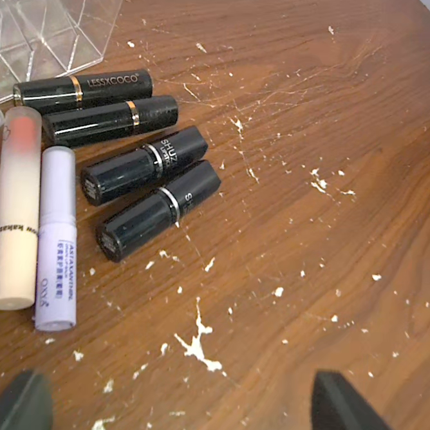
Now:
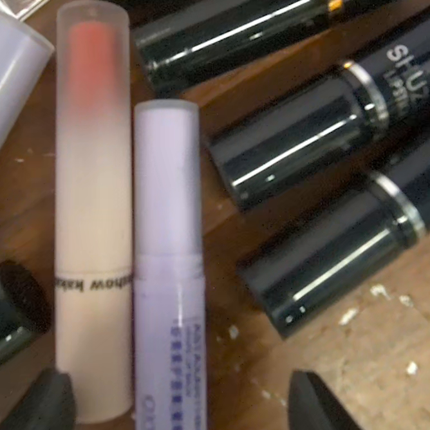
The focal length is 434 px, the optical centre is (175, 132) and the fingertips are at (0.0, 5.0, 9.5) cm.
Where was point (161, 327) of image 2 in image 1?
[53, 243]
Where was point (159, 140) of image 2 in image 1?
[58, 163]
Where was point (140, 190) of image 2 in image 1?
[46, 187]
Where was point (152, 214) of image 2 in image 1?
[52, 195]
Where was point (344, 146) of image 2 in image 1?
[144, 178]
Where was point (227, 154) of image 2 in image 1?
[95, 172]
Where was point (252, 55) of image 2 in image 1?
[98, 138]
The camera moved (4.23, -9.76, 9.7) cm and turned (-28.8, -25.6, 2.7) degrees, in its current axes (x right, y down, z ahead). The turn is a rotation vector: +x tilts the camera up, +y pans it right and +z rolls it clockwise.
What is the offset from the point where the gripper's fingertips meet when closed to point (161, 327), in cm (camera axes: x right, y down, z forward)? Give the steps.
In image 1: (53, 243)
Lens distortion: small
Corrected for the turn = (53, 243) rotated by (28.8, 25.6, -2.7) degrees = (255, 17)
Parallax in y = 17 - 327 = -310 px
Pixels from centre = 17 - 132 = -115 px
Depth = (focal length * move down - pixels from centre * move ahead) / parallax = (434 * (-9.76) - (-115) * 9.7) / (-310) = (-4235.84 - (-1115.5)) / (-310) = -3120.34 / (-310) = 10.1 cm
Right of the camera ≈ -0.3 cm
Down from the camera ≈ 4.2 cm
Offset = (right, down, depth) - fingertips = (-0.3, 4.2, 10.1) - (0.0, 5.0, 9.5) = (-0.3, -0.8, 0.6) cm
Would the fingertips close on that exact spot? maybe
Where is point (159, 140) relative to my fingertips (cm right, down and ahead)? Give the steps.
In image 1: (58, 163)
Lens distortion: small
Corrected for the turn = (58, 163) rotated by (28.8, 25.6, -2.7) degrees = (254, -69)
Parallax in y = -69 - 140 = -209 px
Pixels from centre = -69 - 132 = -201 px
Depth = (focal length * move down - pixels from centre * move ahead) / parallax = (434 * (-9.76) - (-201) * 9.7) / (-209) = (-4235.84 - (-1949.7)) / (-209) = -2286.14 / (-209) = 10.9 cm
Right of the camera = (x - centre x) * depth / focal length = (159 - 175) * 10.9 / 434 = -0.4 cm
Down from the camera = (y - centre y) * depth / focal length = (140 - 132) * 10.9 / 434 = 0.2 cm
Offset = (right, down, depth) - fingertips = (-0.4, 0.2, 10.9) - (0.0, 5.0, 9.5) = (-0.4, -4.8, 1.4) cm
Would the fingertips close on that exact spot? no
